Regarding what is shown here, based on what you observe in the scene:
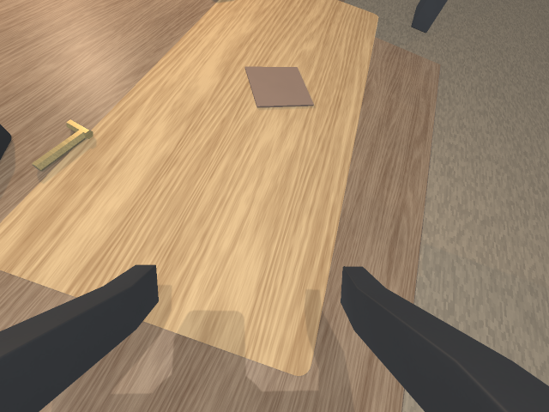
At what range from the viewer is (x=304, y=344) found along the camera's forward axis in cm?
17.5

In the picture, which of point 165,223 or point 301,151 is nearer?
point 165,223

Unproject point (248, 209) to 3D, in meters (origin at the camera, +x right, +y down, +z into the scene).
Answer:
(-0.022, 0.003, 0.217)

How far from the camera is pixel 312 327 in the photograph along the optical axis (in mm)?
182

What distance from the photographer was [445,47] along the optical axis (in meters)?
1.903

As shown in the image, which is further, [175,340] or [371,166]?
[371,166]

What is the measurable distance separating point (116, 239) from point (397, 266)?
22.2 centimetres

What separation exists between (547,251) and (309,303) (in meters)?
1.524

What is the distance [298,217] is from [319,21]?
0.341m

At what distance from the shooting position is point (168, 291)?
176 mm

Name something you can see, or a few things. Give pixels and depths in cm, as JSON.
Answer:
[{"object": "hex key", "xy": [63, 145], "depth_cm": 20.7}, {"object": "tile", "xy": [278, 87], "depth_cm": 29.7}]

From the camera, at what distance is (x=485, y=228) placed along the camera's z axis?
3.726 feet

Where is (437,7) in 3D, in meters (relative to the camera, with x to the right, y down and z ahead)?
(1.154, -1.403, 1.816)

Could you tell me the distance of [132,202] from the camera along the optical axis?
20.2 centimetres

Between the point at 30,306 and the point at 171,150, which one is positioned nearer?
the point at 30,306

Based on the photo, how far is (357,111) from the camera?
30.5cm

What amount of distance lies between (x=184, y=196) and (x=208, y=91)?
13.2 centimetres

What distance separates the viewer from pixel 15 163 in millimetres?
200
